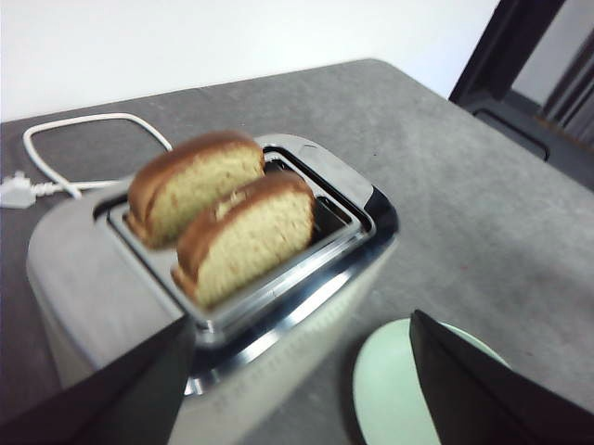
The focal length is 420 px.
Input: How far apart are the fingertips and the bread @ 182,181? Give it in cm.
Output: Around 16.9 cm
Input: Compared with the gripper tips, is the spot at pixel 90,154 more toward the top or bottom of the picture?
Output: Top
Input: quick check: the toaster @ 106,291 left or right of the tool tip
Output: Left
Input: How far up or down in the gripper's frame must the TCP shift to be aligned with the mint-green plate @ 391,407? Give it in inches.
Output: Down by 9.8 in
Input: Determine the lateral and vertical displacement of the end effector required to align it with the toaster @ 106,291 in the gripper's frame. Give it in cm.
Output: Left by 10.8 cm, down by 4.4 cm
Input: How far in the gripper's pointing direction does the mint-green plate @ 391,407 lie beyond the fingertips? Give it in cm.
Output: Around 22.6 cm
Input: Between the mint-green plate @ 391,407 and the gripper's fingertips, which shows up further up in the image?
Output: The gripper's fingertips
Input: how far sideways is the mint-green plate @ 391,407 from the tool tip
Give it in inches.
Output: Right by 3.4 in
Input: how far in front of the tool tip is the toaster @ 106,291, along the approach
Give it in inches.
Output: Around 3.8 in
